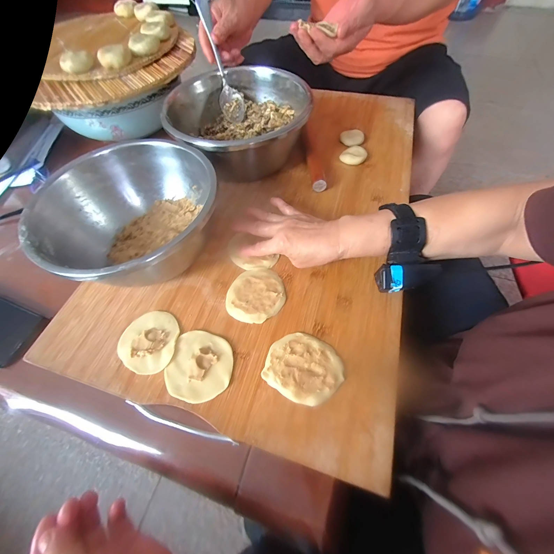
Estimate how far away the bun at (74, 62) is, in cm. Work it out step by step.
Edge pixels: (59, 61), (94, 61)
Real size ~ 6.1 cm
Size in the image = 94 - 59 = 35 px
Focal length ~ 250 px
Depth = focal length * real size / size in the image = 250 * 6.1 / 35 = 43.6 cm
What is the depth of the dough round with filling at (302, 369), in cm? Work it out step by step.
Edge pixels: (272, 344), (335, 392)
Real size ~ 9.3 cm
Size in the image = sqrt((335 - 272)**2 + (392 - 344)**2) = 79 px
Depth = focal length * real size / size in the image = 250 * 9.3 / 79 = 29.4 cm
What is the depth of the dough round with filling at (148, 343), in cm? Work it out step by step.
Edge pixels: (149, 312), (149, 375)
Real size ~ 8.0 cm
Size in the image = 375 - 312 = 63 px
Depth = focal length * real size / size in the image = 250 * 8.0 / 63 = 31.7 cm
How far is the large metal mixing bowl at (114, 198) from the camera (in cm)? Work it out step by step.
Edge pixels: (21, 213), (211, 212)
Real size ~ 27.2 cm
Size in the image = sqrt((211 - 21)**2 + (213 - 212)**2) = 190 px
Depth = focal length * real size / size in the image = 250 * 27.2 / 190 = 35.8 cm
